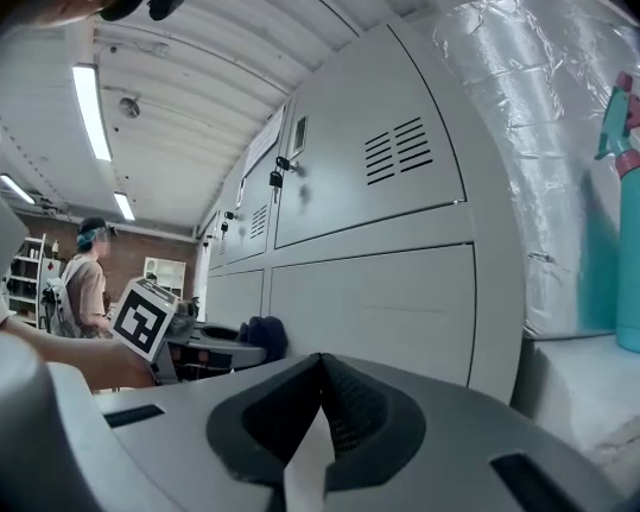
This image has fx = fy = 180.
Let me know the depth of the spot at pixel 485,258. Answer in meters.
Looks like 0.093 meters.
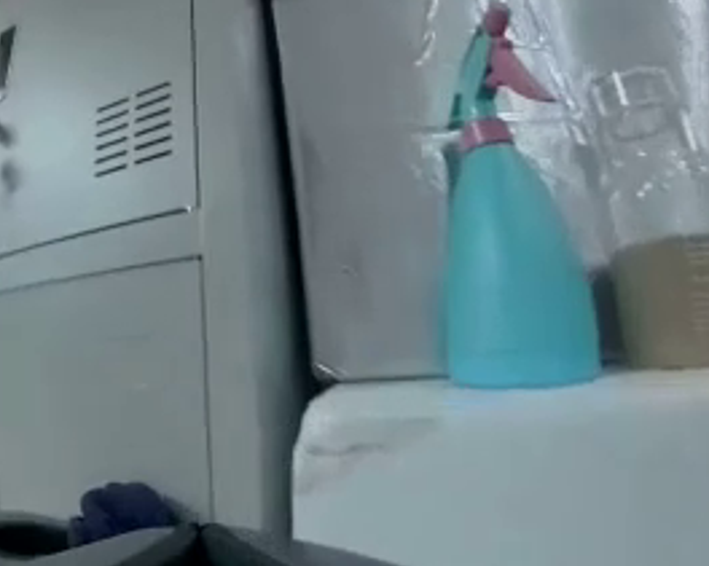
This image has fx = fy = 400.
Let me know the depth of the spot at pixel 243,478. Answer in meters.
Looks like 0.206 meters.
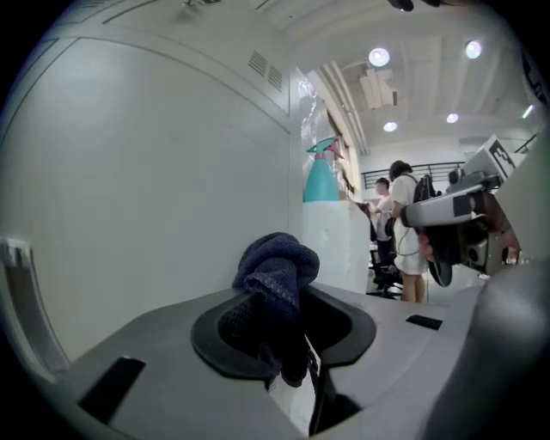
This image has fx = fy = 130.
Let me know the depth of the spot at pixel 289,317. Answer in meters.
Looks like 0.085 meters.
